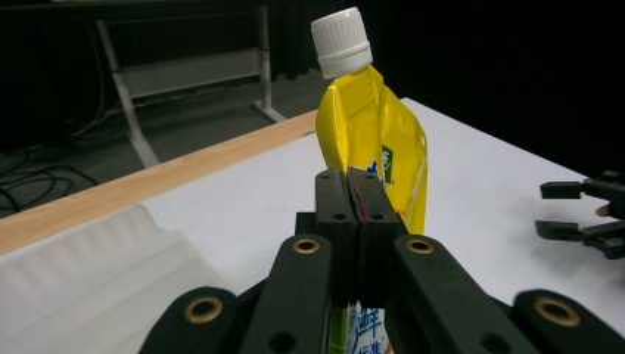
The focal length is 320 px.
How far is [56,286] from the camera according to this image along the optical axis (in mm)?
254

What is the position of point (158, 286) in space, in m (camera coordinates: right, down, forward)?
(-0.126, 0.089, 0.259)

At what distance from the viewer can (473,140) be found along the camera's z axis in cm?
56.3

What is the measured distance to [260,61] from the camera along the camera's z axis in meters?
1.718

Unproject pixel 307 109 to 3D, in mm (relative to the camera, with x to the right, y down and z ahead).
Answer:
(-34, -417, 1982)

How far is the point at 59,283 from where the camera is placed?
0.837 ft

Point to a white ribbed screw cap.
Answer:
(339, 42)

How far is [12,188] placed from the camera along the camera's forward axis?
1.273 meters

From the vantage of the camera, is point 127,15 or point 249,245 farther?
point 127,15

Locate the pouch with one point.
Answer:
(373, 139)

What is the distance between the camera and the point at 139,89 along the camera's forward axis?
4.742ft

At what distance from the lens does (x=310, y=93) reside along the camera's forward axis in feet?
7.105

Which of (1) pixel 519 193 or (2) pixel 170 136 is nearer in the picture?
(1) pixel 519 193

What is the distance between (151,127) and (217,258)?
157.7 cm

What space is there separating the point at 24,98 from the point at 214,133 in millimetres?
766

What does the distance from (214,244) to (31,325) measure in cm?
16.1

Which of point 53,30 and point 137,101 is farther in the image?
point 137,101

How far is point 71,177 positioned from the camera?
52.61 inches

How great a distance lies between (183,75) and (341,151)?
1.630 metres
